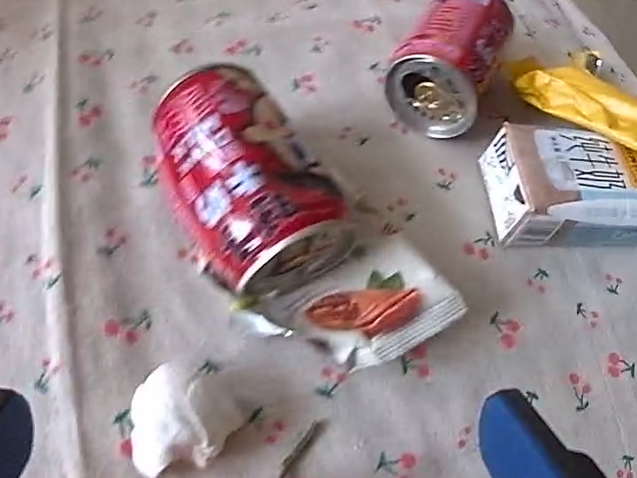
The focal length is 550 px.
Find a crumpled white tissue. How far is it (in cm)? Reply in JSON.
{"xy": [185, 418], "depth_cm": 17.0}
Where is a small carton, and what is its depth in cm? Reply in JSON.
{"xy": [587, 188], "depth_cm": 21.0}
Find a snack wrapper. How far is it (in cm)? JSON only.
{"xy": [366, 312], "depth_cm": 20.2}
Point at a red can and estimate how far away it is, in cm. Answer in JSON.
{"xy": [251, 184], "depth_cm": 18.1}
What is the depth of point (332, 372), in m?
0.20
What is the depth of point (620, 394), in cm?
20.1
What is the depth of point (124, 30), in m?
0.28
